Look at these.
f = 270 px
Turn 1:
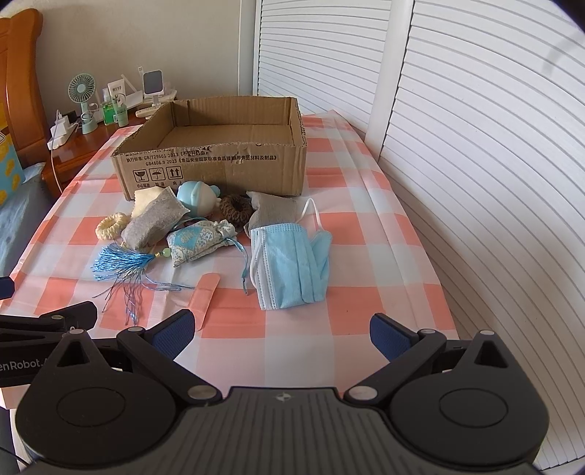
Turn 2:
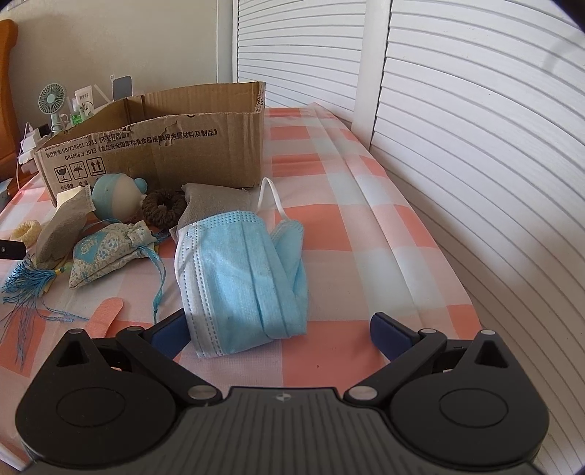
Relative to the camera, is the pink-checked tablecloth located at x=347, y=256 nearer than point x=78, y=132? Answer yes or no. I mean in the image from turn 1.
yes

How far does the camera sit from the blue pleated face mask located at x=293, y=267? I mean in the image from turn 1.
Estimated at 24.0 cm.

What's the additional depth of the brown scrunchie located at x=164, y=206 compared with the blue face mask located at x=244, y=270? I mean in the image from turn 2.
7.5 cm more distance.

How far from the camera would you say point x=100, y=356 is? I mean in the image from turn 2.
6.2 cm or so.

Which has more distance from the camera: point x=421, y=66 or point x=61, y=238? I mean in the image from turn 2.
That's point x=421, y=66.

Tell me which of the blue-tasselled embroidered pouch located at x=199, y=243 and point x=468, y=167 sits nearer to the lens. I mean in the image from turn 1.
The blue-tasselled embroidered pouch located at x=199, y=243 is closer.

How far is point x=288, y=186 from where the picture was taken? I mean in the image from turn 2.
Estimated at 25.9 cm.

